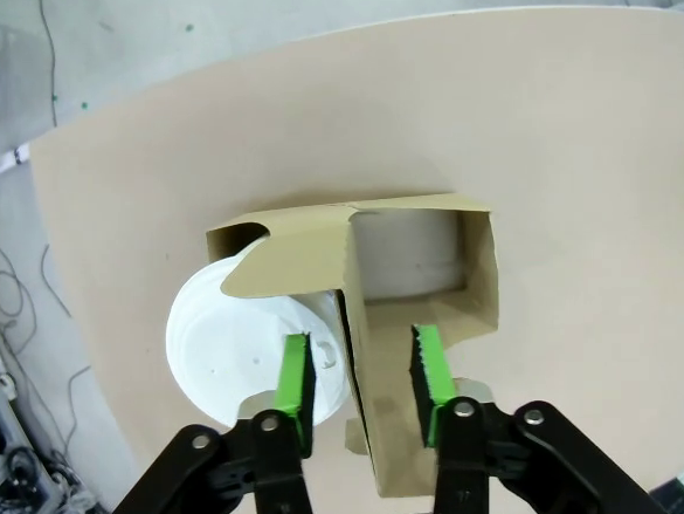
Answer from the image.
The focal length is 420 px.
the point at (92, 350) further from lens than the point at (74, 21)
No.

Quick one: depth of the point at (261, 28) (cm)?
113.8

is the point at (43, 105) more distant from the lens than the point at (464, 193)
Yes.

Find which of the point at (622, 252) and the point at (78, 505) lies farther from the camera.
point at (78, 505)

